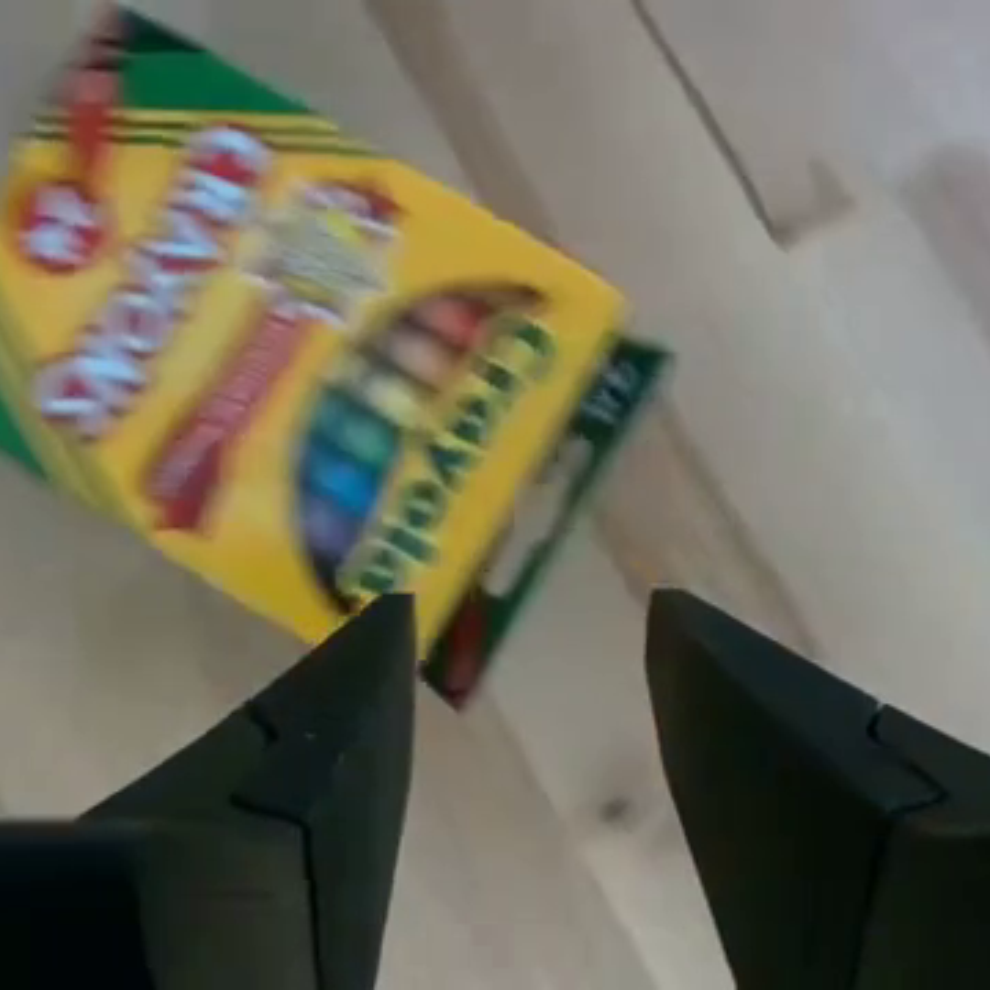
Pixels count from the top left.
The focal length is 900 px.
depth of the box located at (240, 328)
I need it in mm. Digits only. 138
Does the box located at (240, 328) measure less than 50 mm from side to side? No.
